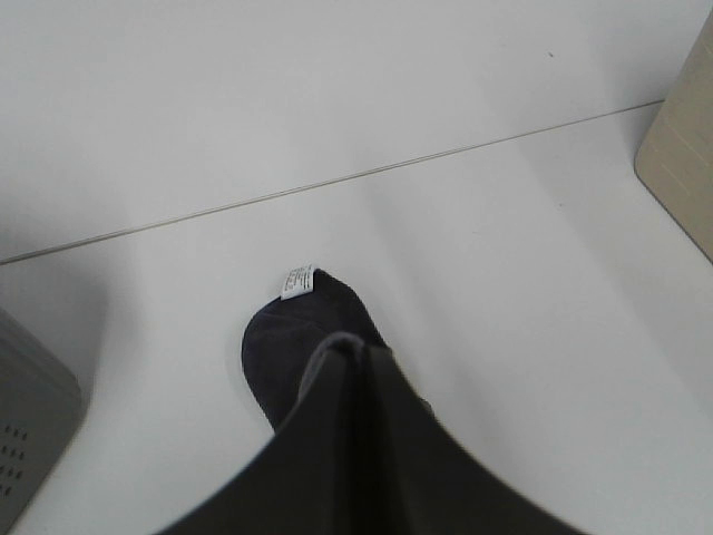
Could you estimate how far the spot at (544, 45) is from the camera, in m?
0.610
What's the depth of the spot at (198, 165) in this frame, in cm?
52.5
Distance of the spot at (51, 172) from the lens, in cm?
52.2
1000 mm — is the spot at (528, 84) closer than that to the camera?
yes
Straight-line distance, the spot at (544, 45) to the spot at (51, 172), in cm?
52.3
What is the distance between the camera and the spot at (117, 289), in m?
0.456
